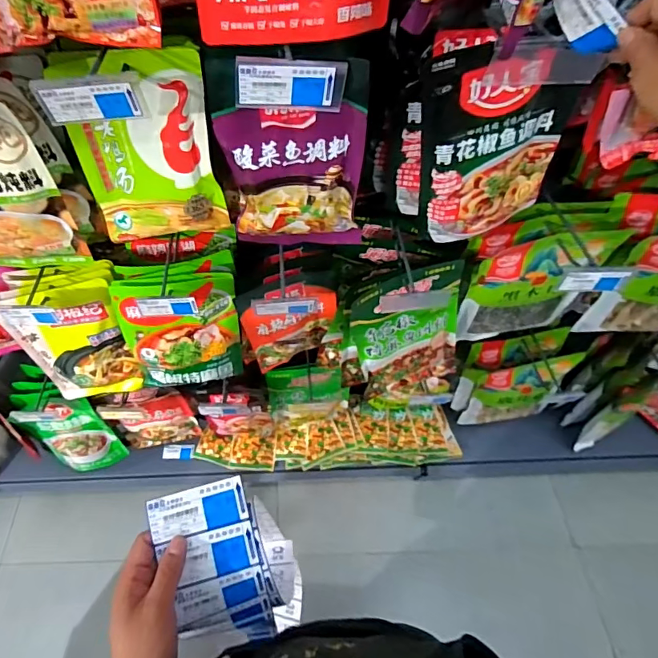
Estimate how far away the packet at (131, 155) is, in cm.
59.8
